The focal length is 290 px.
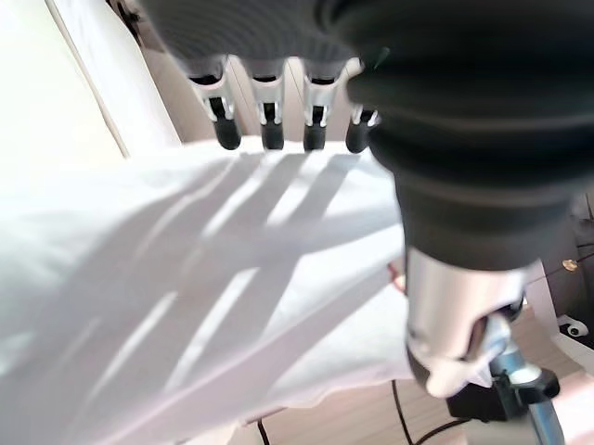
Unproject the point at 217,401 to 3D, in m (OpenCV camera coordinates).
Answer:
(-0.037, 0.071, 0.124)

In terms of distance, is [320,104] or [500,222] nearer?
[500,222]

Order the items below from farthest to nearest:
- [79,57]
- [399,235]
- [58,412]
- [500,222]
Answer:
[79,57]
[399,235]
[58,412]
[500,222]

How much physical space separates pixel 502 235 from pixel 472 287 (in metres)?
0.015

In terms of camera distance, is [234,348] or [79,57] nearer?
[234,348]

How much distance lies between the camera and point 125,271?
0.460ft

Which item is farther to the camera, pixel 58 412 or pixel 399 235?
pixel 399 235

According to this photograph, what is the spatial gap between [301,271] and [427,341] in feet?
0.255

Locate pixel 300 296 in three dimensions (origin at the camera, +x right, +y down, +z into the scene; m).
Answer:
(-0.002, 0.029, 0.142)

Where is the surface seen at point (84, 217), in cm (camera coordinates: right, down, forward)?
(-10.6, -1.0, 13.9)

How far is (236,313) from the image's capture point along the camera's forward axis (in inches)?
5.34

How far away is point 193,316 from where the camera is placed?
0.133 metres

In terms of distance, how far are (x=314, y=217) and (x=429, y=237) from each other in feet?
0.332

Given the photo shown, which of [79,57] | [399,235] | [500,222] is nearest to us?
[500,222]

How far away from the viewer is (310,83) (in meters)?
0.128

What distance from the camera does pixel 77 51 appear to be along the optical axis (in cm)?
82.0

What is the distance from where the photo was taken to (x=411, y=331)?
0.083 metres

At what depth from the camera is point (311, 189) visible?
0.165 meters

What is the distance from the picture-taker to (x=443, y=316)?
7.0 cm

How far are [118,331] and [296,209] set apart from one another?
103 mm

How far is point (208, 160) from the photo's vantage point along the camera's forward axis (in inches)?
6.66

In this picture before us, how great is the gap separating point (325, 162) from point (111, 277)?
0.127 meters

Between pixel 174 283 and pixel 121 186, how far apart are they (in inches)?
2.36
